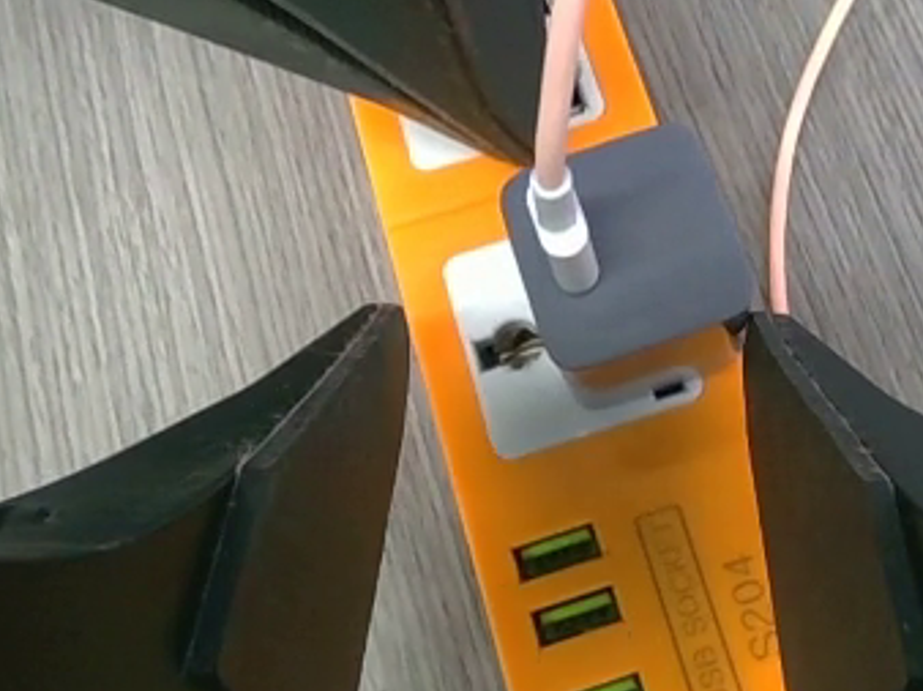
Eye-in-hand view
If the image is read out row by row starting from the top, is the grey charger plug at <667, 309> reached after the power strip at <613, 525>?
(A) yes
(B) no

(B)

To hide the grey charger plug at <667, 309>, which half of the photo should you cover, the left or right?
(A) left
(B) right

(B)

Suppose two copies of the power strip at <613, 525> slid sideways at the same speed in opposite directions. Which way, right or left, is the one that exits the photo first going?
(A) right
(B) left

(A)

